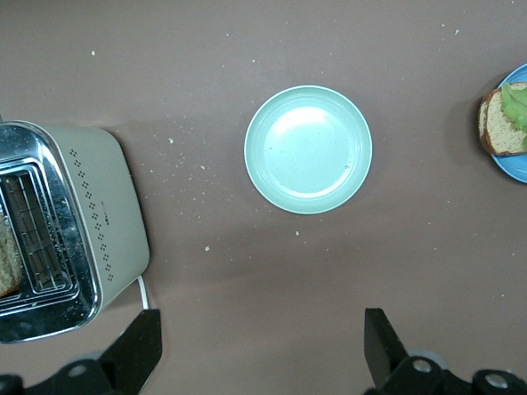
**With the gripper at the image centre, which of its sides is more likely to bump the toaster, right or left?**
Left.

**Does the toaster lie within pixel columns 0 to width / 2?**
Yes.

